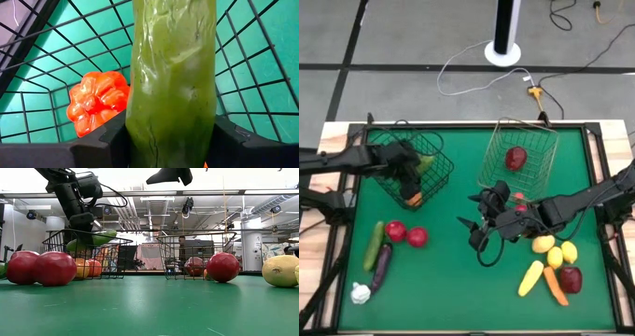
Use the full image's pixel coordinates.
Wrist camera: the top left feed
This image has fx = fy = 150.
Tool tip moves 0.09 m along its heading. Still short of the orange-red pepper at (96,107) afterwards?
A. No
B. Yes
A
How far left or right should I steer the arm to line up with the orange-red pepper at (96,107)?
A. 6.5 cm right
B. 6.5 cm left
B
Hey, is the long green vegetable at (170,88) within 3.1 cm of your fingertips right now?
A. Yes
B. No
B
